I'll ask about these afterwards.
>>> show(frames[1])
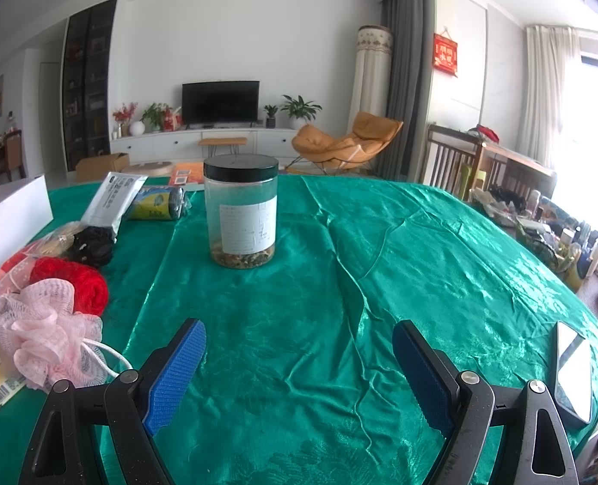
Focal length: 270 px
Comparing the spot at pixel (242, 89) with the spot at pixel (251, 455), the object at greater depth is the spot at pixel (242, 89).
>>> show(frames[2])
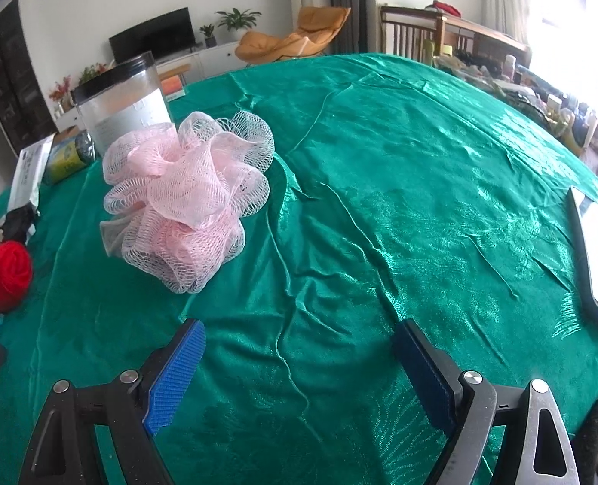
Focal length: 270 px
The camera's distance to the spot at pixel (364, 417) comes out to 0.09 meters.
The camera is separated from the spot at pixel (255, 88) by 0.36 meters.
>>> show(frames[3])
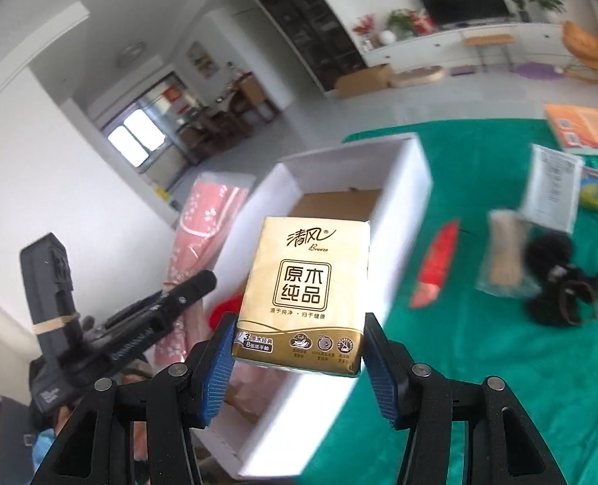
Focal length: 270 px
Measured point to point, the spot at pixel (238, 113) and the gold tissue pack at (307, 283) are 4.37 meters apart.
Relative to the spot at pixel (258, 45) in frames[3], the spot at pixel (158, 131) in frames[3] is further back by 1.06 meters.
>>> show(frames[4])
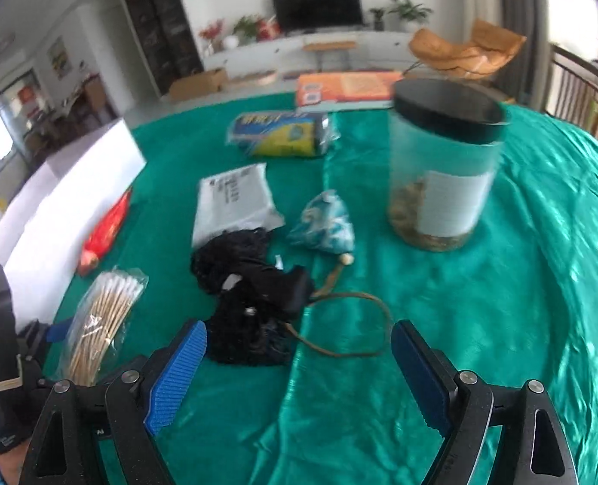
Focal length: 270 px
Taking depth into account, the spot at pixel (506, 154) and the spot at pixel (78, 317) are 0.53 meters apart.
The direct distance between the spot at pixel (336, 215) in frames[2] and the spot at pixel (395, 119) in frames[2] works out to 0.17 meters.
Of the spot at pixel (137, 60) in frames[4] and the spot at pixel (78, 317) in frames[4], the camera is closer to the spot at pixel (78, 317) in frames[4].
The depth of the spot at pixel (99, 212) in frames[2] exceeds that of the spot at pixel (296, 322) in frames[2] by 0.08 meters.
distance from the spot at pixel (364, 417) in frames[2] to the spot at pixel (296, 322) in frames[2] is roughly 0.05 meters
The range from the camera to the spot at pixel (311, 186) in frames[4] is 0.27 meters.
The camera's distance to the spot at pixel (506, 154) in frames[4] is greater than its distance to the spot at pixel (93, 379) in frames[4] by 0.11 meters.
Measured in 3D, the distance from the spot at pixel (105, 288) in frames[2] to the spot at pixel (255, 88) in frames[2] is 0.36 meters.
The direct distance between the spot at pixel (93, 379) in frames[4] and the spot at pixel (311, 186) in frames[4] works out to 0.29 meters.
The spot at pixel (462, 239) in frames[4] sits 0.19 meters from the camera.
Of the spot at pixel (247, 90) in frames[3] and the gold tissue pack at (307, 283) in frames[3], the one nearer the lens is the gold tissue pack at (307, 283) in frames[3].
